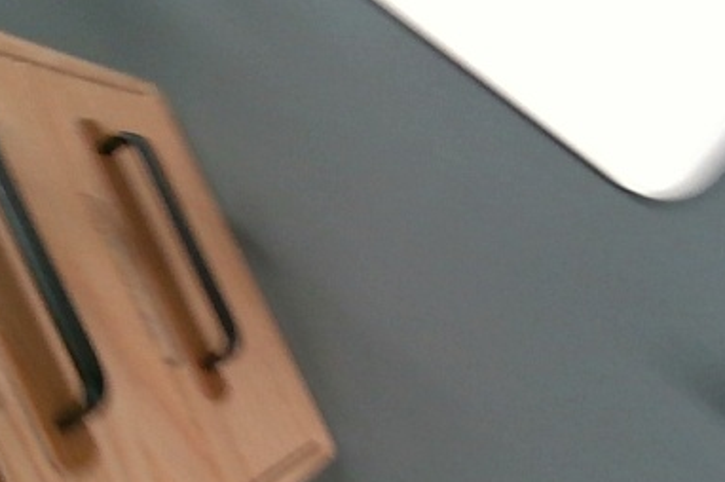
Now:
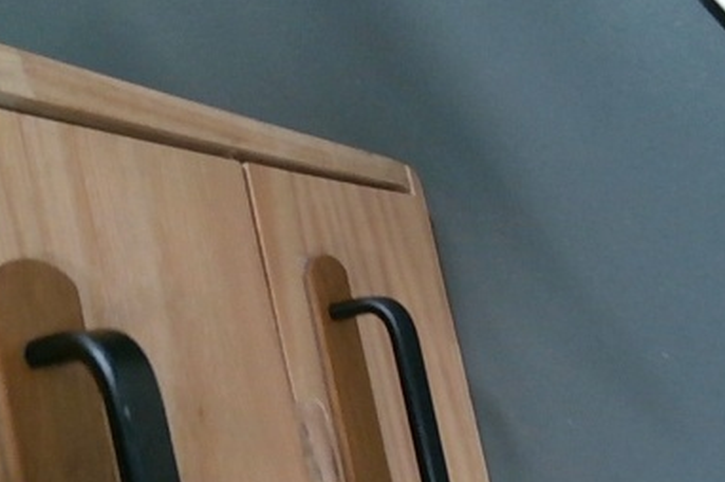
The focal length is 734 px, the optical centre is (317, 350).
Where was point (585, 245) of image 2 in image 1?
[269, 110]
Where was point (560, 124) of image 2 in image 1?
[236, 37]
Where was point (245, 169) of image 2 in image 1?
[23, 66]
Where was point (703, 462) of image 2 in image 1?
[368, 226]
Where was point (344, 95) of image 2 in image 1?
[96, 50]
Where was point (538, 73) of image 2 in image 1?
[215, 7]
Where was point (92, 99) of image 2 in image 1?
out of view
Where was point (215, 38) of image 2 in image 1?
out of view
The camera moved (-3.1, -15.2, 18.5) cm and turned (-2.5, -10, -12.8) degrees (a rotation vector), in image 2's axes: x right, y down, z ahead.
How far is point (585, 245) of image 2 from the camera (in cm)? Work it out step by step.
Match in image 1: (269, 110)
Lens distortion: small
Corrected for the turn = (269, 110) rotated by (2.5, 10, 12.8) degrees = (456, 81)
Disparity in y = 81 - 245 = -164 px
Pixels from centre = 81 - 350 = -269 px
Depth = (focal length * move down - pixels from centre * move ahead) / disparity = (734 * (-15.2) - (-269) * 18.5) / (-164) = (-11156.8 - (-4976.5)) / (-164) = -6180.3 / (-164) = 37.7 cm
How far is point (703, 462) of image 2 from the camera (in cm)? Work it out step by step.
Match in image 1: (368, 226)
Lens distortion: small
Corrected for the turn = (368, 226) rotated by (2.5, 10, 12.8) degrees = (531, 218)
Disparity in y = 218 - 462 = -244 px
Pixels from centre = 218 - 350 = -132 px
Depth = (focal length * move down - pixels from centre * move ahead) / disparity = (734 * (-15.2) - (-132) * 18.5) / (-244) = (-11156.8 - (-2442)) / (-244) = -8714.8 / (-244) = 35.7 cm
